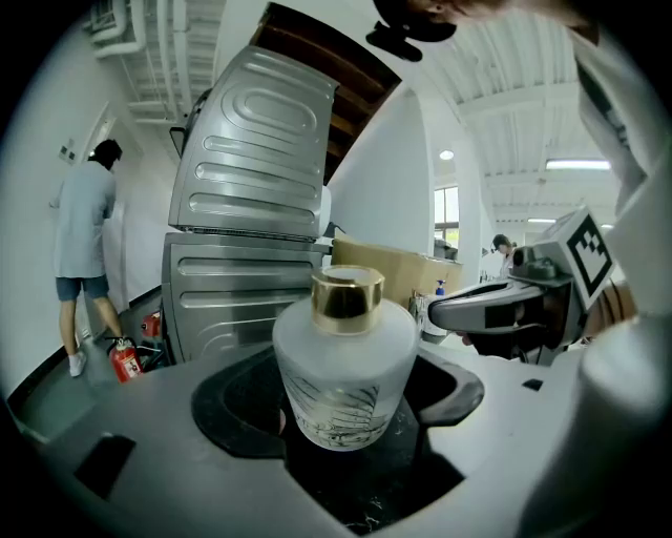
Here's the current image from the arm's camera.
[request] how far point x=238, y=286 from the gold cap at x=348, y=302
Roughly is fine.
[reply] It's about 46 cm.
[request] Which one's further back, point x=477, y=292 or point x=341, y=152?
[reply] The farther one is point x=341, y=152.
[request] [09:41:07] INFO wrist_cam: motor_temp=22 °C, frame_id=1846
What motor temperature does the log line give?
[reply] 22 °C
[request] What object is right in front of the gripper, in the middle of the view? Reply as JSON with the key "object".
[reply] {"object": "bottle"}
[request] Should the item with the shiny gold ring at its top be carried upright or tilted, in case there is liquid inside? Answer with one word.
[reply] Upright
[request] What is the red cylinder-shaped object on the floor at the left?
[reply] A fire extinguisher
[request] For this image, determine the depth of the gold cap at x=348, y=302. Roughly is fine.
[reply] About 6 cm.
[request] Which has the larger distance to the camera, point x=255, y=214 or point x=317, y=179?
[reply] Point x=317, y=179 is deeper.
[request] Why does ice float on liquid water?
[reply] Ice floats because it is less dense than liquid water.
